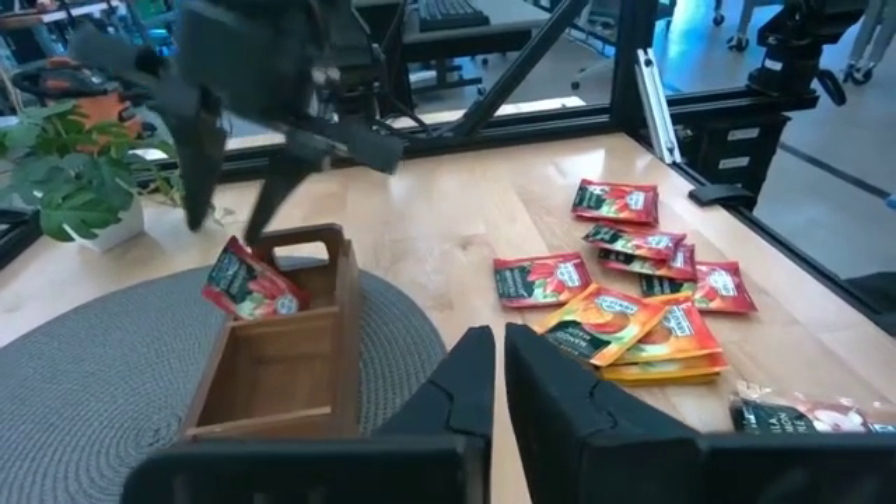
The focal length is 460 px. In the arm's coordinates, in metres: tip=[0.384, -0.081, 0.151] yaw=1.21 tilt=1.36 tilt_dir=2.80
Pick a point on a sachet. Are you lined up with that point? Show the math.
Sachet: pixel (254, 284)
Where the gripper would land if it went straight down: below the picture
Gap right in the picture ≈ -0.156 m
Gap up in the picture ≈ 0.174 m
Picture right, in the arm's axes = (cos(yaw), sin(yaw)) = (cos(1.21), sin(1.21)) = (0.353, 0.936)
Picture up, in the arm's axes = (-sin(yaw), cos(yaw)) = (-0.936, 0.353)
Move = gap right × picture right + gap up × picture up = -0.156 × (0.353, 0.936) + 0.174 × (-0.936, 0.353) = (-0.218, -0.085) m
Target = tip + move = (0.384, -0.081) + (-0.218, -0.085) = (0.166, -0.166) m
Length of the move = √((-0.218)² + (-0.085)²) = 0.234 m
Lined up (within 0.02 m)? 0.234 ≥ 0.02, so no
